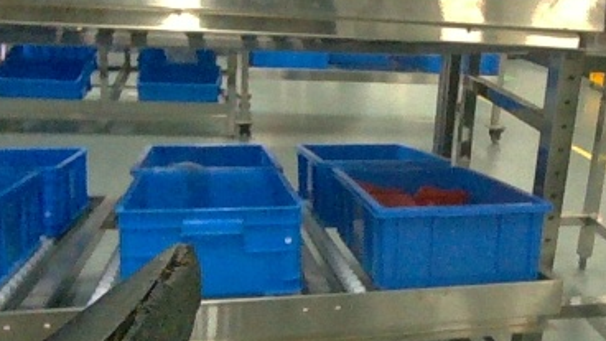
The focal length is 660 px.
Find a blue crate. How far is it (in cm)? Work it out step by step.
Pixel: (234, 259)
Endpoints: (121, 235), (299, 230)
Apparent size = √((299 − 121)² + (235 − 230)²) = 178 px
Physical size ≈ 30.2 cm
Distance from the camera = focal length × physical size ÷ apparent size = 660 × 30.2 ÷ 178 = 112.0 cm
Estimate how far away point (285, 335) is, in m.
1.150
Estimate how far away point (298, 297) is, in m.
1.144
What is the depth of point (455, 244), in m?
1.243
